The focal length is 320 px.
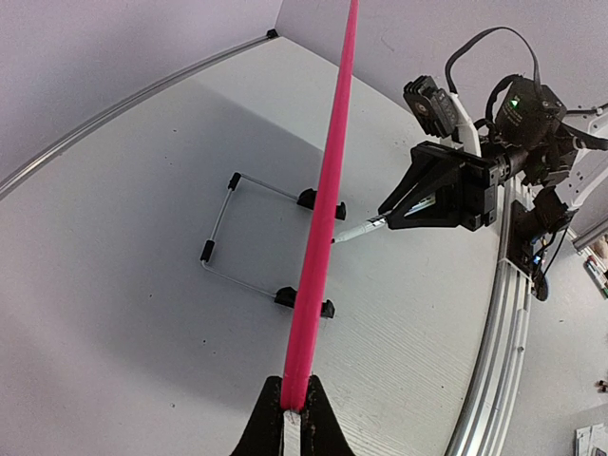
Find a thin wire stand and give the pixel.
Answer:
(207, 251)

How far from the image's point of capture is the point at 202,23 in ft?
1.831

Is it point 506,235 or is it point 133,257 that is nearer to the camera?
point 133,257

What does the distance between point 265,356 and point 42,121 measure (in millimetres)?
470

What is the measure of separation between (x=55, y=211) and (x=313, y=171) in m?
0.400

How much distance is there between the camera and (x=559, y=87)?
1.692 feet

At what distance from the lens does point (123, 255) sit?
0.361m

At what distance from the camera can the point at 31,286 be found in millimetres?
299

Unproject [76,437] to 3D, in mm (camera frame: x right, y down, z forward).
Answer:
(-232, 227, 233)

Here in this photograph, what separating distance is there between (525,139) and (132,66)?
1.968ft

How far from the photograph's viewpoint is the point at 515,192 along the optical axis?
67.6 cm

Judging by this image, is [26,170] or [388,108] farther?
[388,108]

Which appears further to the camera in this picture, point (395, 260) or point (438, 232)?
point (438, 232)

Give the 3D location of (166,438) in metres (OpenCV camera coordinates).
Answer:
(-0.135, 0.226, 0.268)

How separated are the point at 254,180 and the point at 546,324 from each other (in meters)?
0.634

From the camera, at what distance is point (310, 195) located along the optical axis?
0.482m

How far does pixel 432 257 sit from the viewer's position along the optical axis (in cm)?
50.3

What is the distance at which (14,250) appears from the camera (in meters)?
0.311
